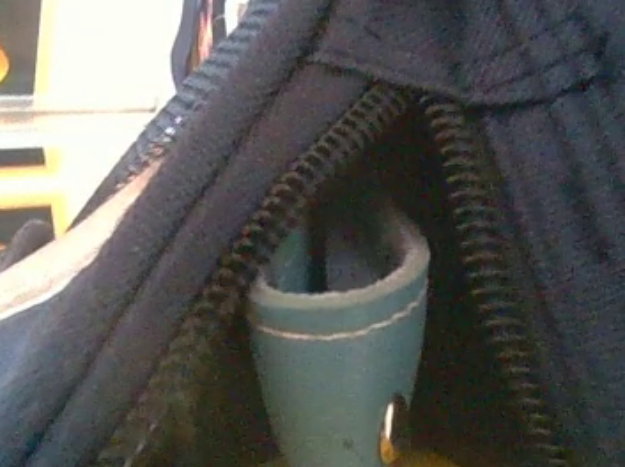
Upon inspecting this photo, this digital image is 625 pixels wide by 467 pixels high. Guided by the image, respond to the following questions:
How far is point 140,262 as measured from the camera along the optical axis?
6.0 cm

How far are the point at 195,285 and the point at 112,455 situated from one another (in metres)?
0.015

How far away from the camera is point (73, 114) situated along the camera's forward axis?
76.4 centimetres

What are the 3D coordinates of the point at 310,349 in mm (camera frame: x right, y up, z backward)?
(0, -10, -60)

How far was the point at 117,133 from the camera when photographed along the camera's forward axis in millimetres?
786

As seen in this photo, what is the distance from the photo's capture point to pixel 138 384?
0.057 metres

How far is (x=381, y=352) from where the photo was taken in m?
0.061

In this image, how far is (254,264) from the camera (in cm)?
6.4

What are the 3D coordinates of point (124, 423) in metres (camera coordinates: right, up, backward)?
(-0.015, -0.015, -0.056)

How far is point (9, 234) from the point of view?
72.2cm

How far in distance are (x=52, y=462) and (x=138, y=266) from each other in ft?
0.055

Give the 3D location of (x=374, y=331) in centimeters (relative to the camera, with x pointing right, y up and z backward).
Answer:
(0.5, -0.8, -6.0)

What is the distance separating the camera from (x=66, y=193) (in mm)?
757

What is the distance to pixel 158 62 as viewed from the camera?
2.329ft
